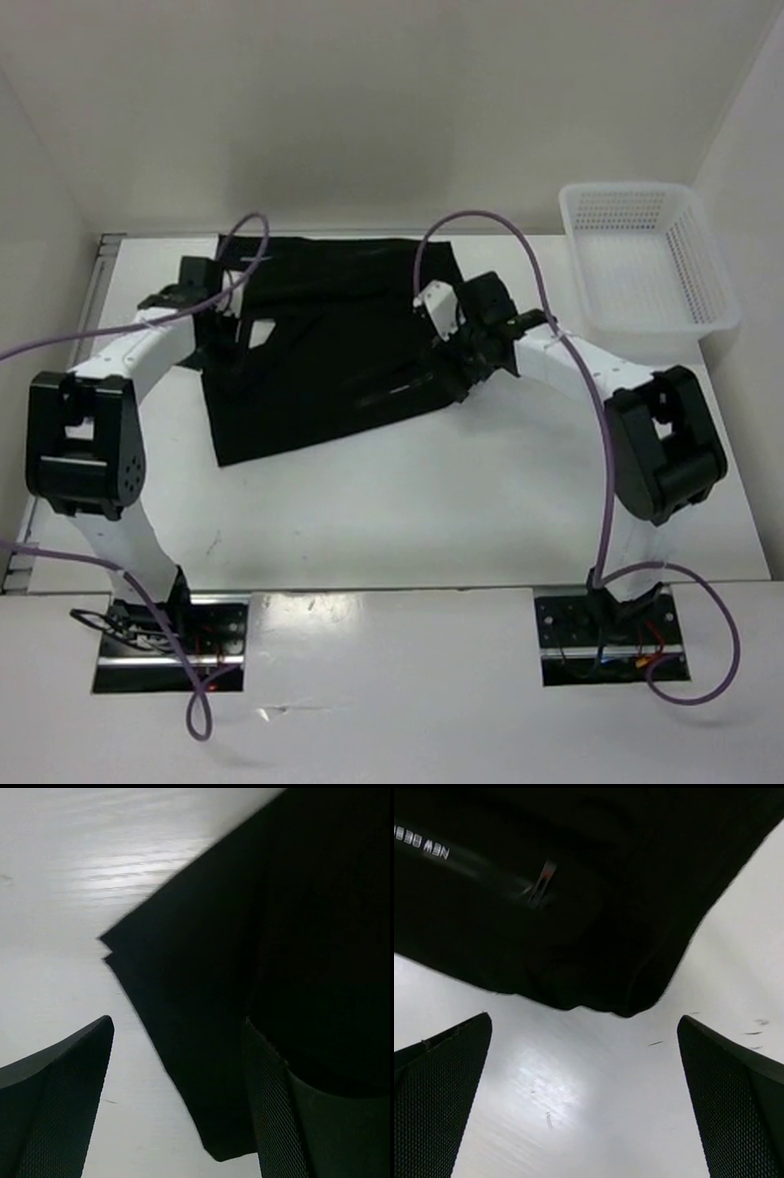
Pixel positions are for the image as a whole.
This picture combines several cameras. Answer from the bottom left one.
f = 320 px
Prompt: With a tolerance of 30 millimeters, is the gripper pointed at the shorts near x=252, y=951?
Response: no

Prompt: How far must I push the gripper forward so the fingertips line up with the shorts near x=252, y=951, in mm?
Response: 47

